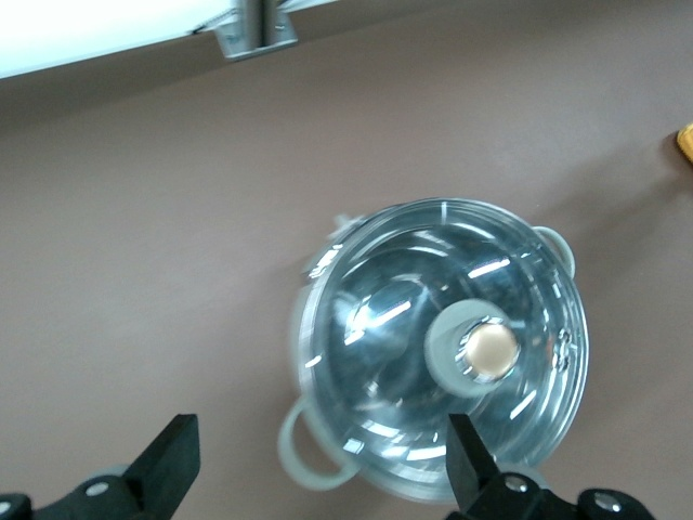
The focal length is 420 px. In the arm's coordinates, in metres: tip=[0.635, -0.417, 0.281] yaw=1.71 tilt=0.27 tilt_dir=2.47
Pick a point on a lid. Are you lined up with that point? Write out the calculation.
Lid: pixel (433, 347)
Spot straight below the gripper: (288, 350)
Offset right in the picture ≈ 0.097 m
Offset up in the picture ≈ 0.015 m
Picture right, in the arm's axes = (cos(yaw), sin(yaw)) = (cos(1.71), sin(1.71)) = (-0.139, 0.990)
Picture up, in the arm's axes = (-sin(yaw), cos(yaw)) = (-0.990, -0.139)
Move = offset right × picture right + offset up × picture up = 0.097 × (-0.139, 0.990) + 0.015 × (-0.990, -0.139) = (-0.028, 0.094) m
New position = tip + move = (0.635, -0.417) + (-0.028, 0.094) = (0.607, -0.323) m
Distance to move = √((-0.028)² + 0.094²) = 0.098 m
Lined up (within 0.02 m)? 0.098 ≥ 0.02, so no
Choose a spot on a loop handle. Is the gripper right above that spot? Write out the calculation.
Loop handle: pixel (309, 455)
Spot straight below the gripper: (288, 350)
Offset right in the picture ≈ 0.021 m
Offset up in the picture ≈ -0.110 m
Picture right, in the arm's axes = (cos(yaw), sin(yaw)) = (cos(1.71), sin(1.71)) = (-0.139, 0.990)
Picture up, in the arm's axes = (-sin(yaw), cos(yaw)) = (-0.990, -0.139)
Move = offset right × picture right + offset up × picture up = 0.021 × (-0.139, 0.990) + (-0.110) × (-0.990, -0.139) = (0.106, 0.036) m
New position = tip + move = (0.635, -0.417) + (0.106, 0.036) = (0.741, -0.381) m
Distance to move = √(0.106² + 0.036²) = 0.112 m
Lined up (within 0.02 m)? 0.112 ≥ 0.02, so no
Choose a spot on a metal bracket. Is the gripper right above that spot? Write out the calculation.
Metal bracket: pixel (256, 28)
Spot straight below the gripper: (288, 350)
Offset right in the picture ≈ -0.035 m
Offset up in the picture ≈ 0.346 m
Picture right, in the arm's axes = (cos(yaw), sin(yaw)) = (cos(1.71), sin(1.71)) = (-0.139, 0.990)
Picture up, in the arm's axes = (-sin(yaw), cos(yaw)) = (-0.990, -0.139)
Move = offset right × picture right + offset up × picture up = -0.035 × (-0.139, 0.990) + 0.346 × (-0.990, -0.139) = (-0.338, -0.083) m
New position = tip + move = (0.635, -0.417) + (-0.338, -0.083) = (0.297, -0.500) m
Distance to move = √((-0.338)² + (-0.083)²) = 0.348 m
Lined up (within 0.02 m)? 0.348 ≥ 0.02, so no
